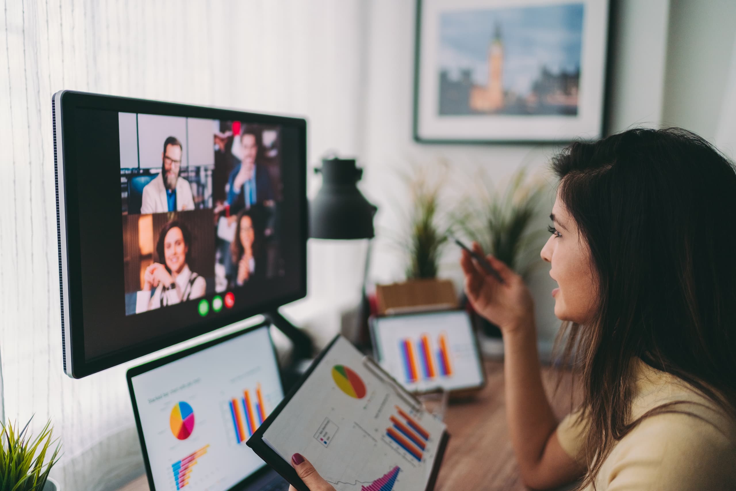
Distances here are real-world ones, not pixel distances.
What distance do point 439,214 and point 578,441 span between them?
47.2 inches

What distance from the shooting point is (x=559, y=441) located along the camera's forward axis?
1146mm

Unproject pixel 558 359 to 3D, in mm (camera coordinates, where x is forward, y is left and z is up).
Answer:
(1753, -645, -385)

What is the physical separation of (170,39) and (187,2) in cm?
12

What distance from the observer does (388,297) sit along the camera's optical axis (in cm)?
170

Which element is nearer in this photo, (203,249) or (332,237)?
(203,249)

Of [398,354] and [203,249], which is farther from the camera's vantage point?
[398,354]

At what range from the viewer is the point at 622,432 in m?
0.80

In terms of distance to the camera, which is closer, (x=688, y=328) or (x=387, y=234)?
(x=688, y=328)

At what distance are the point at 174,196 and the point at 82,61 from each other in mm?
357

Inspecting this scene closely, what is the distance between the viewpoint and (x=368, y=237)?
128 centimetres

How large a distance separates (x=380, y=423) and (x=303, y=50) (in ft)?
4.29

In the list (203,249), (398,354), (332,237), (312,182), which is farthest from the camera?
(312,182)

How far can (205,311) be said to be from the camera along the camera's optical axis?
0.98 meters

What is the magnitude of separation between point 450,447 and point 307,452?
55 centimetres

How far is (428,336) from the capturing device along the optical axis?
159 cm

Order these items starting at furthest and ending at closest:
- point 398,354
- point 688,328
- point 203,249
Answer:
point 398,354 > point 203,249 > point 688,328

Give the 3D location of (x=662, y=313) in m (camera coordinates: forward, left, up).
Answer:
(0.80, -0.46, -0.11)

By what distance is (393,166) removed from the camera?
2264mm

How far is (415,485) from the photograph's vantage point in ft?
3.10

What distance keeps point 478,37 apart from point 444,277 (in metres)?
0.96

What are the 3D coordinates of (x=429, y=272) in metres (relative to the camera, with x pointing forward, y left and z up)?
(1.96, -0.23, -0.10)

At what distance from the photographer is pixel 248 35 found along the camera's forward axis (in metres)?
1.52
